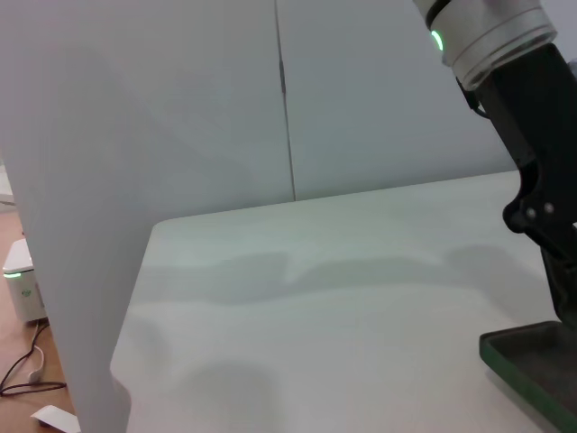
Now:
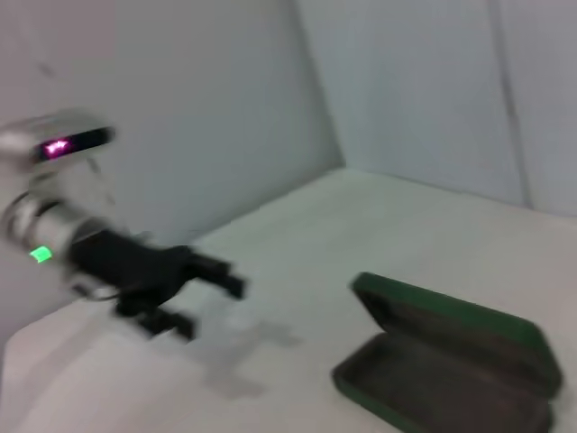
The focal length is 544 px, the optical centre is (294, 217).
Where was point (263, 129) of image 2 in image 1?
[452, 103]
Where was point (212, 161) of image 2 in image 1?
[389, 118]
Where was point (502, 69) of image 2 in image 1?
out of view
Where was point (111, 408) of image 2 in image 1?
[235, 307]
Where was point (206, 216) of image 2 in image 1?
[361, 173]
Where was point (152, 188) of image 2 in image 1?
[323, 125]
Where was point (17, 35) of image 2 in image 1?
out of view
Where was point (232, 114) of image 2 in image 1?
[427, 76]
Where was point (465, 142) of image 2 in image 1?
out of view
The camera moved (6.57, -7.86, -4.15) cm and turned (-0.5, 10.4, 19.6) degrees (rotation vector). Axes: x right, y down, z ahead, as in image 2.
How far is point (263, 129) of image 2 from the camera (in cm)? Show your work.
Same point in image 1: (452, 103)
Lens distortion: small
Without the rotation = (452, 103) rotated by (0.5, -10.4, -19.6) degrees = (305, 73)
Parallax in y = 73 - 129 = -56 px
Pixels from centre = 73 - 217 = -144 px
Depth = (focal length * move down - pixels from centre * move ahead) / parallax = (544 * (-7.86) - (-144) * (-4.15)) / (-56) = (-4275.84 - 597.6) / (-56) = -4873.44 / (-56) = 87.0 cm
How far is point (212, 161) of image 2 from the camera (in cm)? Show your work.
Same point in image 1: (389, 118)
Lens distortion: small
Without the rotation = (389, 118) rotated by (0.5, -10.4, -19.6) degrees = (252, 105)
Parallax in y = 105 - 161 = -56 px
Pixels from centre = 105 - 217 = -112 px
Depth = (focal length * move down - pixels from centre * move ahead) / parallax = (544 * (-7.86) - (-112) * (-4.15)) / (-56) = (-4275.84 - 464.8) / (-56) = -4740.64 / (-56) = 84.7 cm
